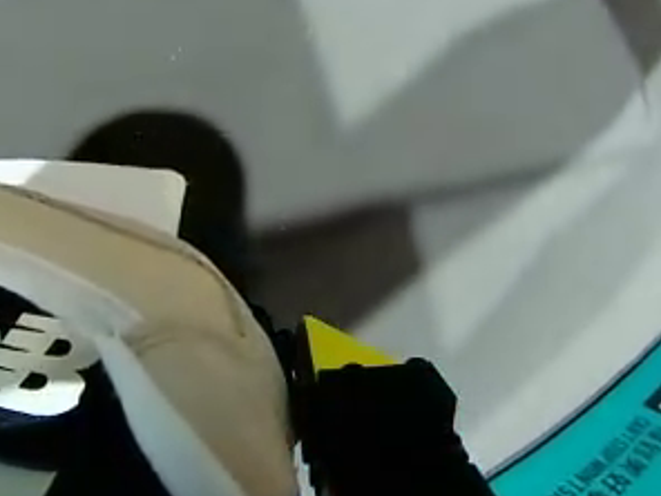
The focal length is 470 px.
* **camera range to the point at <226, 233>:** 19 centimetres
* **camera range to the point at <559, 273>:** 30 centimetres
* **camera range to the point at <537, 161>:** 26 centimetres
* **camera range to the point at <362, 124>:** 20 centimetres
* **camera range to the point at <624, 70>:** 29 centimetres
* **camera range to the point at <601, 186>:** 30 centimetres
